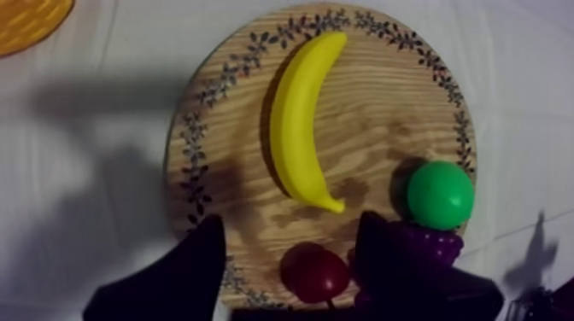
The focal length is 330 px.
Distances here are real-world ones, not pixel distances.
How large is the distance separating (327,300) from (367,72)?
218 millimetres

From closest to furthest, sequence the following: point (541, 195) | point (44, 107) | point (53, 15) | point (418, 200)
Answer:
point (53, 15)
point (44, 107)
point (418, 200)
point (541, 195)

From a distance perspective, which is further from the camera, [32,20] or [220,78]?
[220,78]

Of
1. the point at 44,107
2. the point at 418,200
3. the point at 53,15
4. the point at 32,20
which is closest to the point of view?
the point at 32,20

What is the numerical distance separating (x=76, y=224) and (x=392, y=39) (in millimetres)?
353

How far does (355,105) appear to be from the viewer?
31.2 centimetres

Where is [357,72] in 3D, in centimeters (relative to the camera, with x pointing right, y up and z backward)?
(6.9, 8.8, -30.8)

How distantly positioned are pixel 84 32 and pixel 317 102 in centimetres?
22.7

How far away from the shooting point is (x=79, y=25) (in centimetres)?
23.7

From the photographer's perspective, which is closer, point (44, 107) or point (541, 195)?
point (44, 107)

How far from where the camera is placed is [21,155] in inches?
8.93

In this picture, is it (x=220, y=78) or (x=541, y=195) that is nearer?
(x=220, y=78)

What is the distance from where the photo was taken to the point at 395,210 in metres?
0.33

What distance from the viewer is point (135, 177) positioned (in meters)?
0.26

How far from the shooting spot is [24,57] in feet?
0.73

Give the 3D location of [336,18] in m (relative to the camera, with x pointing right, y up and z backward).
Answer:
(0.047, 0.137, -0.290)

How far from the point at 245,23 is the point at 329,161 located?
0.492 feet

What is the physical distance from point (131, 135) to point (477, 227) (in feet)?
1.33

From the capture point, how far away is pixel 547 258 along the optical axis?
428 millimetres

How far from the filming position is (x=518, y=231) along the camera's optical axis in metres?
0.39

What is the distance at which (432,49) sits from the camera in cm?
32.9

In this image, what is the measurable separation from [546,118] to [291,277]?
0.47 meters

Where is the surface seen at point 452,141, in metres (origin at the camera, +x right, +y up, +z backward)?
(0.188, 0.025, -0.341)
